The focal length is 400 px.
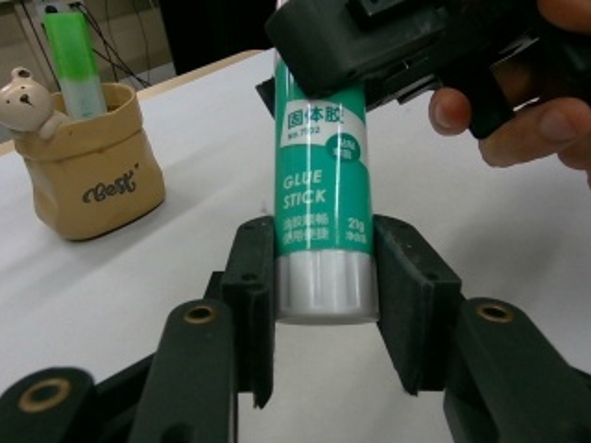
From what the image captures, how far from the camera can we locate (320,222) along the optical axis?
8.3cm

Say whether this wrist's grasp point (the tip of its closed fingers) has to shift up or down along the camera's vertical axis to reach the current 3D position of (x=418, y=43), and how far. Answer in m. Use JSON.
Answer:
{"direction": "up", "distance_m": 0.057}

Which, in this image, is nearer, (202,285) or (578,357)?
(578,357)

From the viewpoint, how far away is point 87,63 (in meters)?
0.257

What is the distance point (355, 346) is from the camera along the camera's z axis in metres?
0.185

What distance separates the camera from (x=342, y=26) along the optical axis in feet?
0.318

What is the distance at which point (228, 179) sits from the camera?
1.024ft

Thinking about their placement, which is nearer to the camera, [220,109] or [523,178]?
[523,178]

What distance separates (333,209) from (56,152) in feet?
0.672

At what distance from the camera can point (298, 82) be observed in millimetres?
93

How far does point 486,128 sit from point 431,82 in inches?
1.15

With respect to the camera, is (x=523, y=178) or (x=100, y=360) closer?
(x=100, y=360)

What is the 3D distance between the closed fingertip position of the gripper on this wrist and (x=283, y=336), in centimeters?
9.3

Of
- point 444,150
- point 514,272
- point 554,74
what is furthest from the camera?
point 444,150

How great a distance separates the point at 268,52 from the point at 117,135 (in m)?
0.413

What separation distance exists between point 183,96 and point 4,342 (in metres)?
0.344

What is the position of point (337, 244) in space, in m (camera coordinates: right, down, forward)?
(0.008, 0.005, 0.082)

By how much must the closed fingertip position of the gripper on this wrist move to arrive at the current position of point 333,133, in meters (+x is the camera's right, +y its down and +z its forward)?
(0.000, -0.027, -0.025)

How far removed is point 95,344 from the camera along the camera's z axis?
19.7 centimetres

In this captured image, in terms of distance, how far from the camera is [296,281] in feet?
0.264

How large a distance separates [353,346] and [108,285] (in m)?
0.144

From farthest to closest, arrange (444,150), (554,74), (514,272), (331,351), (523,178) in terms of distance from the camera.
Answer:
1. (444,150)
2. (523,178)
3. (514,272)
4. (331,351)
5. (554,74)

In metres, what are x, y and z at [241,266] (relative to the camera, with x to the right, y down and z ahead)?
(-0.010, 0.008, 0.072)

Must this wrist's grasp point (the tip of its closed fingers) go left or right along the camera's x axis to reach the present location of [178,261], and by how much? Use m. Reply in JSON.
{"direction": "left", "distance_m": 0.079}

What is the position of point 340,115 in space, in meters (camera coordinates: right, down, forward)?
(0.010, -0.024, 0.091)

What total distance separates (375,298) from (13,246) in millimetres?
277

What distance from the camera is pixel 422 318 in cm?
6.9
